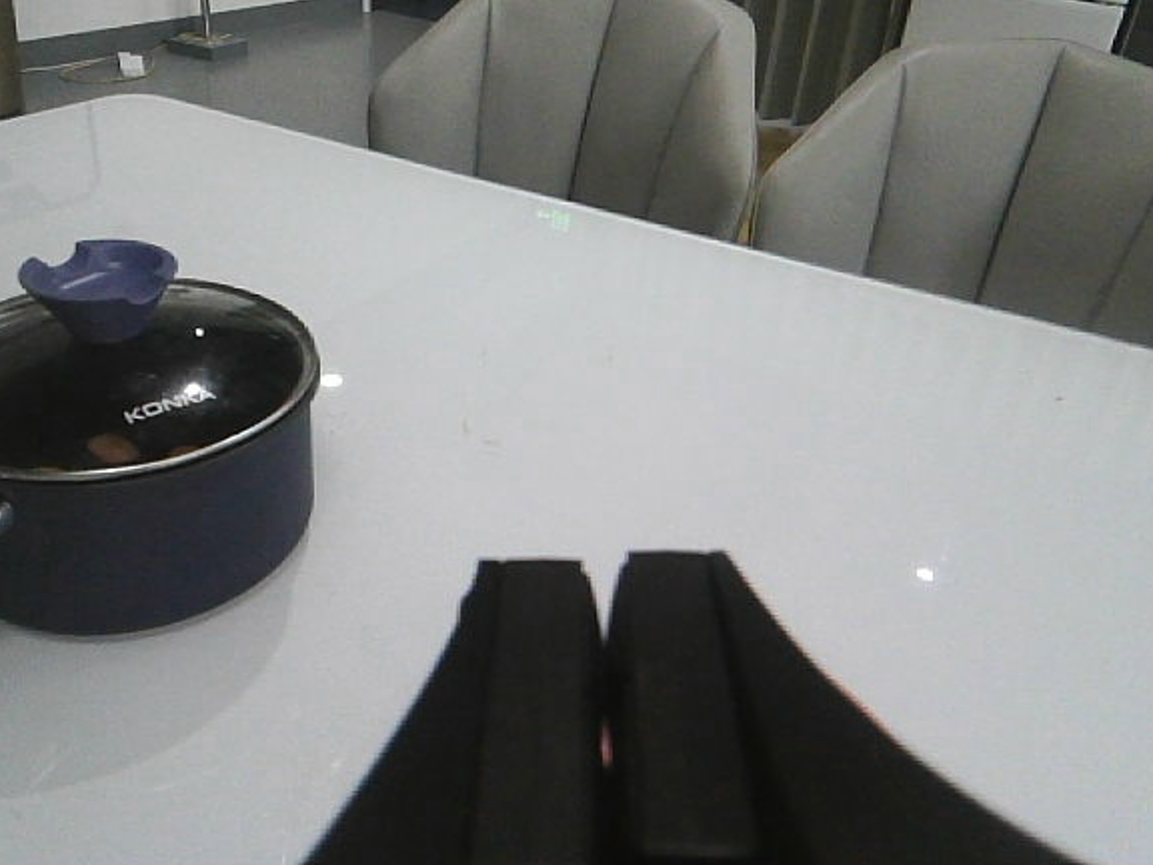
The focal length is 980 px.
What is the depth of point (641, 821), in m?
0.077
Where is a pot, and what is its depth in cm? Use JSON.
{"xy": [131, 485], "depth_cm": 36.8}
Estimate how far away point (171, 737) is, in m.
0.376
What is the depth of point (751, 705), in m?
0.085
